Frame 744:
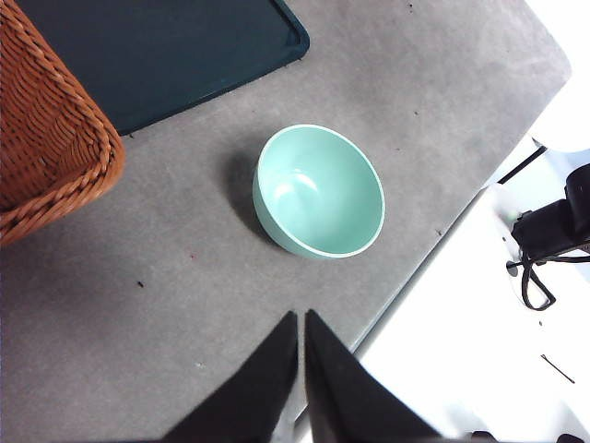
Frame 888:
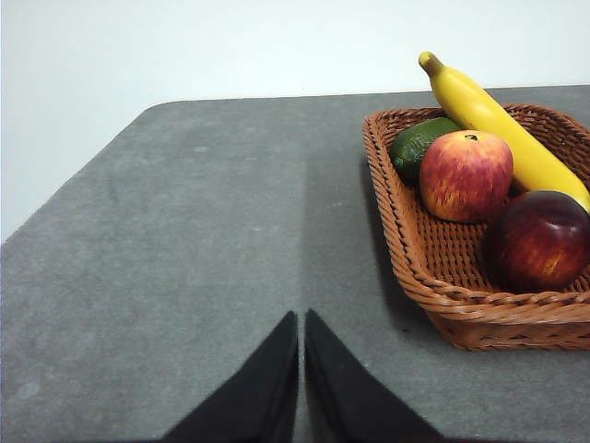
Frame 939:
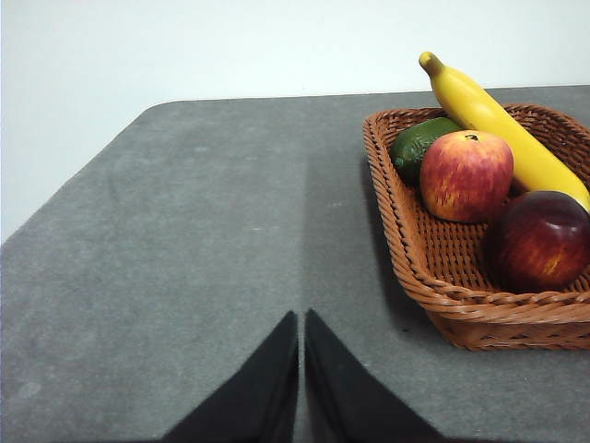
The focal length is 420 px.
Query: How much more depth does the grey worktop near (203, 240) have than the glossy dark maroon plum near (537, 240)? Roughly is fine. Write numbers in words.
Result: twelve centimetres
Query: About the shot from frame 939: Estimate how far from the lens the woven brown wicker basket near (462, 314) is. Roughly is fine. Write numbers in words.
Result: twenty-one centimetres
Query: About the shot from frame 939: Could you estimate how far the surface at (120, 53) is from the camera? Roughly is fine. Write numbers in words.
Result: sixty-eight centimetres
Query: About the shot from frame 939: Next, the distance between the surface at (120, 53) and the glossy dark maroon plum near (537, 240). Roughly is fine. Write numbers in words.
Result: sixty-seven centimetres
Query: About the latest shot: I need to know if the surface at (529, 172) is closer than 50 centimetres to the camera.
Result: yes
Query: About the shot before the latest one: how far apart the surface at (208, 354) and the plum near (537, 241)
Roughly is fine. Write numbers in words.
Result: twenty-one centimetres
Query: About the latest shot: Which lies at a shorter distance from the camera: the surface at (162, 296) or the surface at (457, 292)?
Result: the surface at (457, 292)
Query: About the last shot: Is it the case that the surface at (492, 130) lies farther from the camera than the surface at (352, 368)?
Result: yes
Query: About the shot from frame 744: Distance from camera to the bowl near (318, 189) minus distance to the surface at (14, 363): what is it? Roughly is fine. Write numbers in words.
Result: fifteen centimetres
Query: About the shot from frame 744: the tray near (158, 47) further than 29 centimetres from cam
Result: yes
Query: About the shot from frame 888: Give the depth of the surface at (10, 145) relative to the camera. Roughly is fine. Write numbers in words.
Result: seventy-six centimetres
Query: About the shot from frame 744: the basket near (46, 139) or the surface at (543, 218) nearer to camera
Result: the basket near (46, 139)
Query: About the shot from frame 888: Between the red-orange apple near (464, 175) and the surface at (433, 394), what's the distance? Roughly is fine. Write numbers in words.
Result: sixteen centimetres
